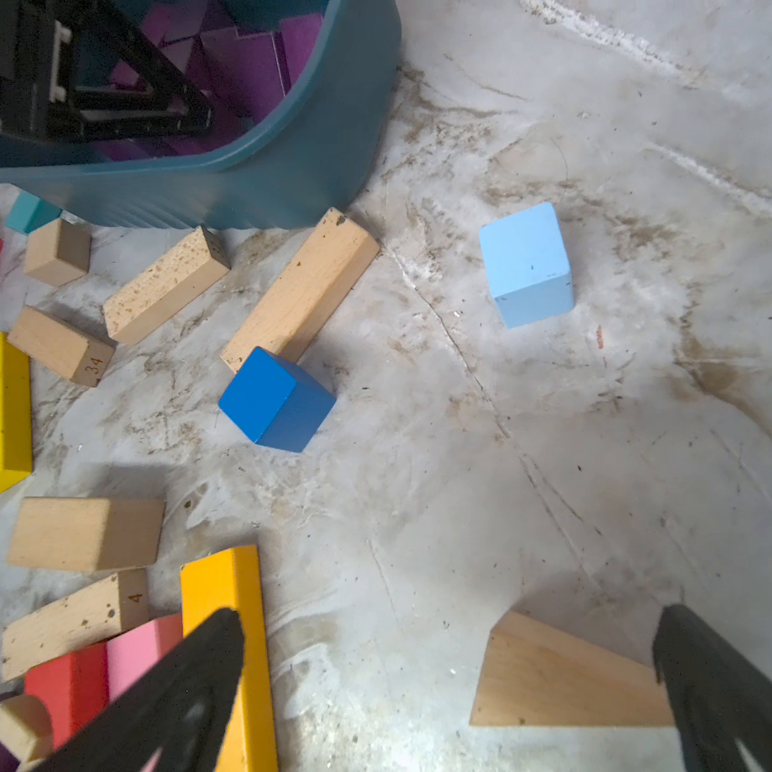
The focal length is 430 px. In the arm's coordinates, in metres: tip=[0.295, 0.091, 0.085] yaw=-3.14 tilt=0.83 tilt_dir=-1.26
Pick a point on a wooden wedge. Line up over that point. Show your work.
Wooden wedge: at (564, 681)
Going straight down, the gripper lands at: (514, 594)
Error right in the image ≈ 0.019 m
Error up in the image ≈ -0.017 m
Image right, in the arm's axes = (cos(yaw), sin(yaw)) = (cos(-3.14), sin(-3.14)) = (-1.000, -0.002)
Image up, in the arm's axes = (-sin(yaw), cos(yaw)) = (0.002, -1.000)
Move = error right × image right + error up × image up = 0.019 × (-1.000, -0.002) + (-0.017) × (0.002, -1.000) = (-0.019, 0.017) m
New position = tip + move = (0.295, 0.091) + (-0.019, 0.017) = (0.276, 0.108) m
Length of the move = √((-0.019)² + 0.017²) = 0.025 m
Lined up already (within 0.02 m)? 0.025 ≥ 0.02, so no
